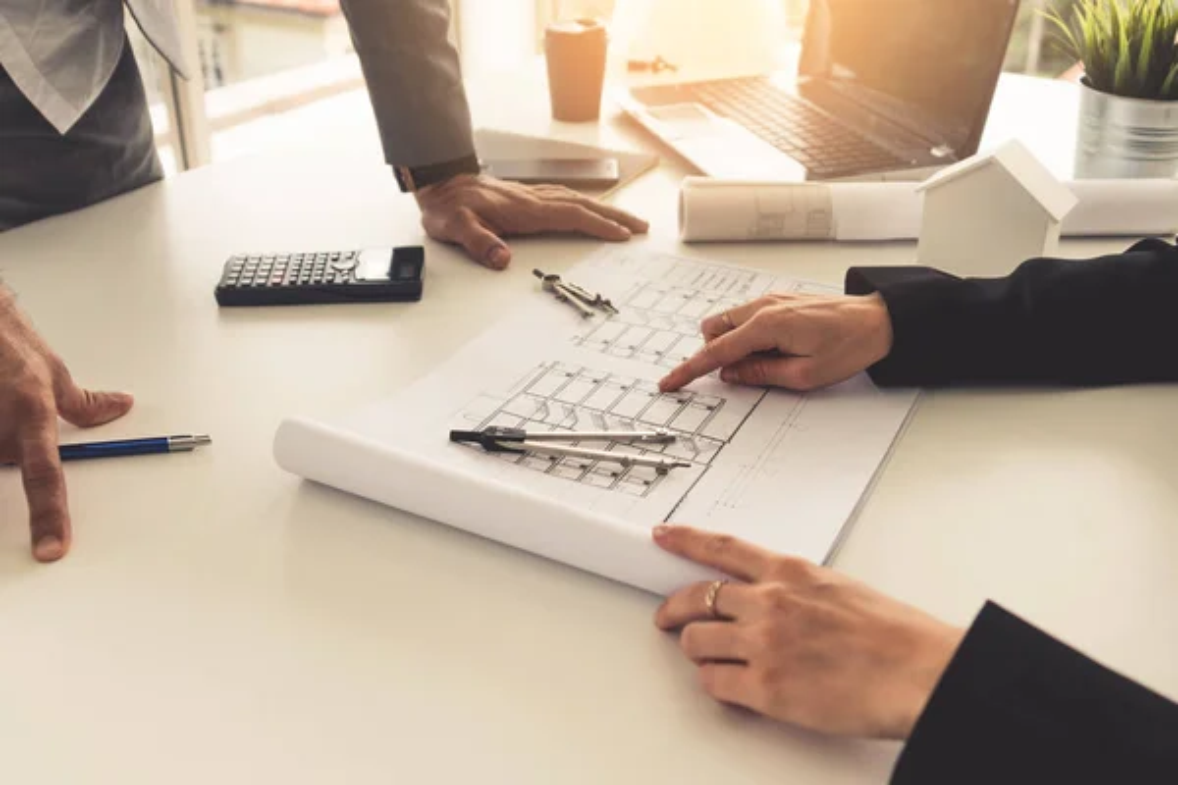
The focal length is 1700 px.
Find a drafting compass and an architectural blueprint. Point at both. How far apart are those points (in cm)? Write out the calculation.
Drafting compass: at (556, 450), depth ≈ 103.6 cm
Architectural blueprint: at (615, 387), depth ≈ 112.0 cm
Offset in the image plane ≈ 5.4 cm
Depth offset = 112.0 - 103.6 = 8.4 cm
Distance = √(offset in the image plane² + depth offset²) = √(5.4² + 8.4²) = 10.0 cm
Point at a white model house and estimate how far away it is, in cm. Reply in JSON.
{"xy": [992, 212], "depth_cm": 124.6}
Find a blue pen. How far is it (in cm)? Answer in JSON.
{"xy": [132, 446], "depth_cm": 106.6}
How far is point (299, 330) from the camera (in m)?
1.215
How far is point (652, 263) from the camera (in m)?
1.328
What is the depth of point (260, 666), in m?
0.909
